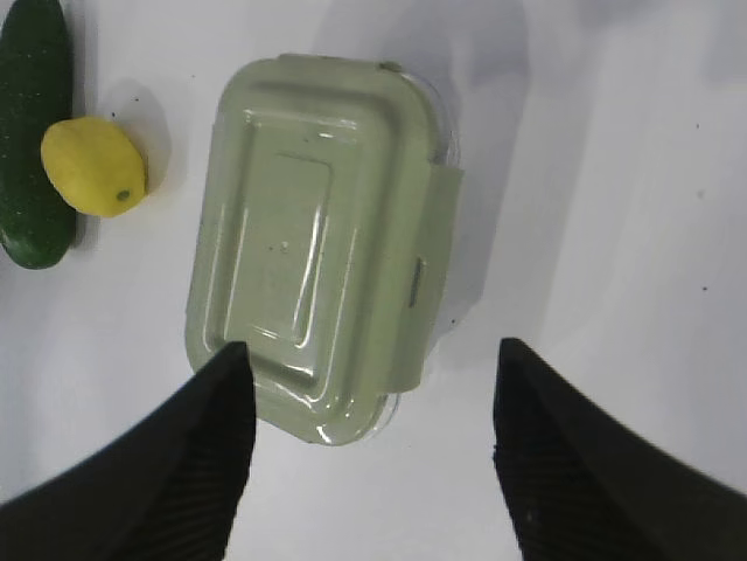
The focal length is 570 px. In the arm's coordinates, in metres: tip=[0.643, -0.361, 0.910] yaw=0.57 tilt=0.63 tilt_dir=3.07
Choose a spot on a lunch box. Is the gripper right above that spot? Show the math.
Lunch box: pixel (314, 233)
Spot straight below the gripper: (521, 304)
Offset right in the picture ≈ -0.062 m
Offset up in the picture ≈ 0.029 m
Picture right, in the arm's axes = (cos(yaw), sin(yaw)) = (cos(0.57), sin(0.57)) = (0.842, 0.540)
Picture up, in the arm's axes = (-sin(yaw), cos(yaw)) = (-0.540, 0.842)
Move = offset right · picture right + offset up · picture up = -0.062 · (0.842, 0.540) + 0.029 · (-0.540, 0.842) = (-0.068, -0.009) m
New position = tip + move = (0.643, -0.361) + (-0.068, -0.009) = (0.575, -0.370) m
Distance to move = √((-0.068)² + (-0.009)²) = 0.069 m
Lined up (within 0.02 m)? 0.069 ≥ 0.02, so no
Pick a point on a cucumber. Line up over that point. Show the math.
Cucumber: pixel (32, 127)
Spot straight below the gripper: (521, 304)
Offset right in the picture ≈ -0.291 m
Offset up in the picture ≈ 0.090 m
Picture right, in the arm's axes = (cos(yaw), sin(yaw)) = (cos(0.57), sin(0.57)) = (0.842, 0.540)
Picture up, in the arm's axes = (-sin(yaw), cos(yaw)) = (-0.540, 0.842)
Move = offset right · picture right + offset up · picture up = -0.291 · (0.842, 0.540) + 0.090 · (-0.540, 0.842) = (-0.294, -0.081) m
New position = tip + move = (0.643, -0.361) + (-0.294, -0.081) = (0.349, -0.442) m
Distance to move = √((-0.294)² + (-0.081)²) = 0.305 m
Already lined up (within 0.02 m)? 0.305 ≥ 0.02, so no
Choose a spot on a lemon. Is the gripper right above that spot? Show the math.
Lemon: pixel (95, 166)
Spot straight below the gripper: (521, 304)
Offset right in the picture ≈ -0.222 m
Offset up in the picture ≈ 0.064 m
Picture right, in the arm's axes = (cos(yaw), sin(yaw)) = (cos(0.57), sin(0.57)) = (0.842, 0.540)
Picture up, in the arm's axes = (-sin(yaw), cos(yaw)) = (-0.540, 0.842)
Move = offset right · picture right + offset up · picture up = -0.222 · (0.842, 0.540) + 0.064 · (-0.540, 0.842) = (-0.221, -0.066) m
New position = tip + move = (0.643, -0.361) + (-0.221, -0.066) = (0.422, -0.427) m
Distance to move = √((-0.221)² + (-0.066)²) = 0.231 m
Lined up (within 0.02 m)? 0.231 ≥ 0.02, so no
